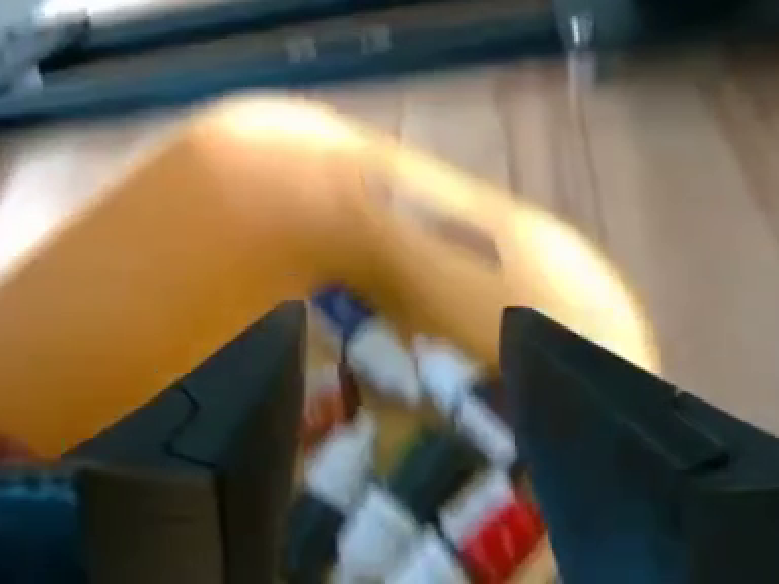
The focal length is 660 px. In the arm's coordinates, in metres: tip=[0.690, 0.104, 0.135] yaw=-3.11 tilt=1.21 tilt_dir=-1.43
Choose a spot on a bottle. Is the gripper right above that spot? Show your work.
Bottle: at (374, 351)
Where the gripper would land: (481, 516)
Error right in the picture ≈ -0.023 m
Error up in the picture ≈ 0.046 m
Picture right, in the arm's axes = (cos(yaw), sin(yaw)) = (cos(-3.11), sin(-3.11)) = (-1.000, -0.032)
Picture up, in the arm's axes = (-sin(yaw), cos(yaw)) = (0.032, -1.000)
Move = error right × picture right + error up × picture up = -0.023 × (-1.000, -0.032) + 0.046 × (0.032, -1.000) = (0.024, -0.045) m
New position = tip + move = (0.690, 0.104) + (0.024, -0.045) = (0.714, 0.059) m
Distance to move = √(0.024² + (-0.045)²) = 0.051 m
Lined up (within 0.02 m)? 0.051 ≥ 0.02, so no
